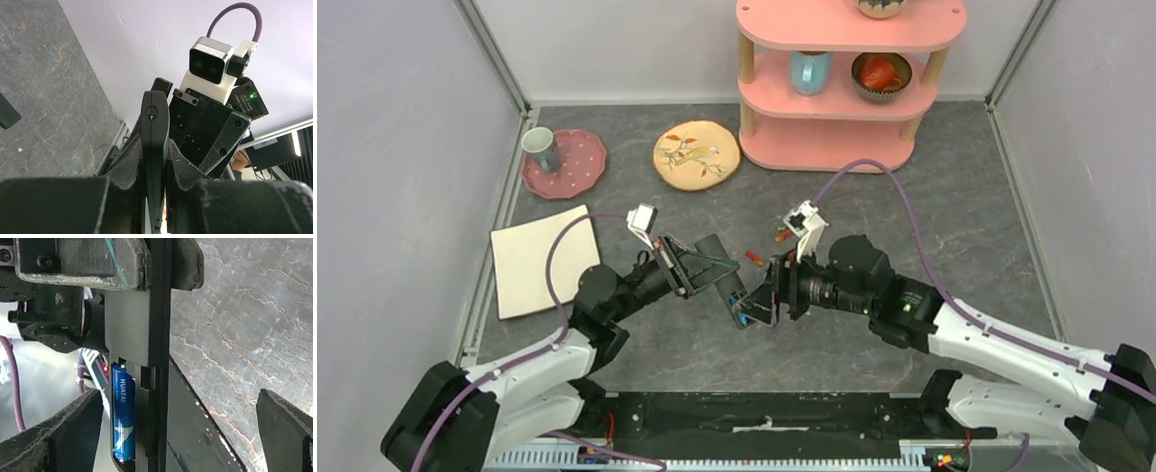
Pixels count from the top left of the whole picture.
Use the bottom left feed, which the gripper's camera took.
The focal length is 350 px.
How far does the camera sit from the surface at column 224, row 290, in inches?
15 inches
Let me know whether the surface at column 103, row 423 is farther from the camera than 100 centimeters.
no
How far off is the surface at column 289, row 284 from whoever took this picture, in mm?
335 millimeters
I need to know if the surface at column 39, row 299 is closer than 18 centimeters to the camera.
no
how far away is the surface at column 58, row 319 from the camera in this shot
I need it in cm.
39 centimeters
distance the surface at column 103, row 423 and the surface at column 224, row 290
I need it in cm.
25 centimeters
